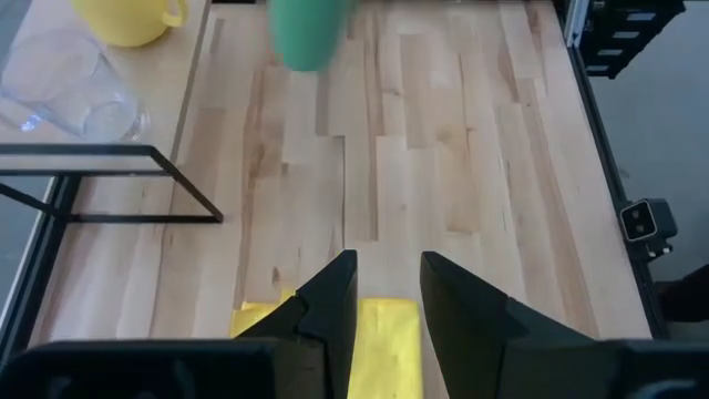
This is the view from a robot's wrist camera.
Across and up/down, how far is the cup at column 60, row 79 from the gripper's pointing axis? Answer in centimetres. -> 26.0 cm left, then 5.2 cm up
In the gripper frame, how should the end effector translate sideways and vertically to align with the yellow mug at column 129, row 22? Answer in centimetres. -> 23.8 cm left, then 10.3 cm up
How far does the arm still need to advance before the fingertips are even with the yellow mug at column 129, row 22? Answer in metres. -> 0.294 m
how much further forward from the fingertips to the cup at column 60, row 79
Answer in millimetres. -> 218 mm
